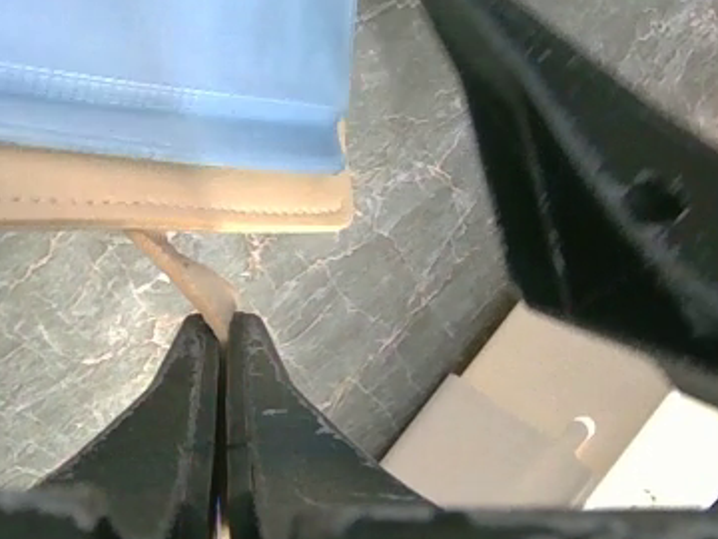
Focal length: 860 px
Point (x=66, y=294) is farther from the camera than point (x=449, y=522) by 148 mm.
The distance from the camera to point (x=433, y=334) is 284 mm.
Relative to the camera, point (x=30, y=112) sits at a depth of 111 mm.
